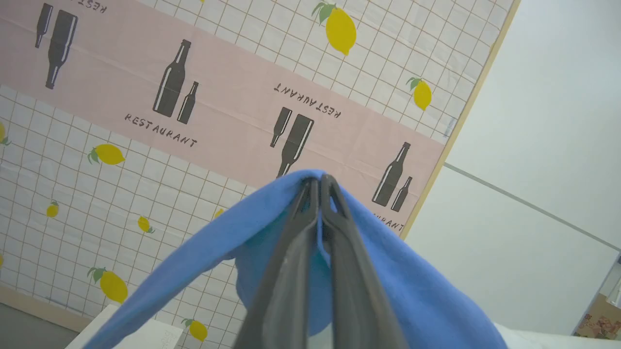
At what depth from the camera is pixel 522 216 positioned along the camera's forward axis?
3.066 feet

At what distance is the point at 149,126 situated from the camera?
0.57 meters

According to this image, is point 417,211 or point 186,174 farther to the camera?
point 417,211

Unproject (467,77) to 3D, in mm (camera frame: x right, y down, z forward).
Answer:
(426, -234, 626)

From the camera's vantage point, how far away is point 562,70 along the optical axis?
0.85 metres

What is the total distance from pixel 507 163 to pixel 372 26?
0.76 metres

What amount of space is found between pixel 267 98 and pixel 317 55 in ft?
0.52

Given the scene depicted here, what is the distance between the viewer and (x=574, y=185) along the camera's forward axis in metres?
0.94

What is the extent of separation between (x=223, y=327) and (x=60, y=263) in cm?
48.0

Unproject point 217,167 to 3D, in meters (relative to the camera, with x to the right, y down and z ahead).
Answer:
(-0.231, 0.007, 0.606)

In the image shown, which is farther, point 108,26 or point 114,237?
point 114,237

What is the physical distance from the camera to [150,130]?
1.889 ft

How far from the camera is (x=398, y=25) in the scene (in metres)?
0.59

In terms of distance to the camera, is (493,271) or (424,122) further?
(493,271)

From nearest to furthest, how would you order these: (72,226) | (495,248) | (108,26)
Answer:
(108,26)
(72,226)
(495,248)

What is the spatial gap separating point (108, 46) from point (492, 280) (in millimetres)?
1513

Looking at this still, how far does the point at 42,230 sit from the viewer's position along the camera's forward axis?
0.60m

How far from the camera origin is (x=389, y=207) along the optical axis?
2.186ft

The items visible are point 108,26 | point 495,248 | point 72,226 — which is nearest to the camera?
point 108,26

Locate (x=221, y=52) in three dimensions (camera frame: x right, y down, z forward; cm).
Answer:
(-20.4, -26.6, 56.0)

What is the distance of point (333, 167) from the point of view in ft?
2.07

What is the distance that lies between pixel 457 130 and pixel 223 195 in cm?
65.1

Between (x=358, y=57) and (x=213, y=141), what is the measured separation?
418 millimetres
